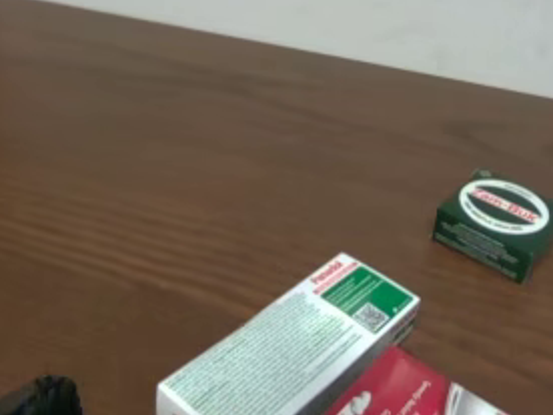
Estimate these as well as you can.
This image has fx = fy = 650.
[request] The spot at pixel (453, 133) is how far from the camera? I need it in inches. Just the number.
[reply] 20.0
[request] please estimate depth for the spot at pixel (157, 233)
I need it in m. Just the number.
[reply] 0.398
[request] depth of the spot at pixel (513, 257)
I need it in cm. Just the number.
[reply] 35.9
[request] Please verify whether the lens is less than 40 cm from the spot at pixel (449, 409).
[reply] Yes.
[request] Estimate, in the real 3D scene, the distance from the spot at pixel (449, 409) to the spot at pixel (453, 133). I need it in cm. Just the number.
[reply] 29.5
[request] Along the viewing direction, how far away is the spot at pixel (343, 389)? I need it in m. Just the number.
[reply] 0.286
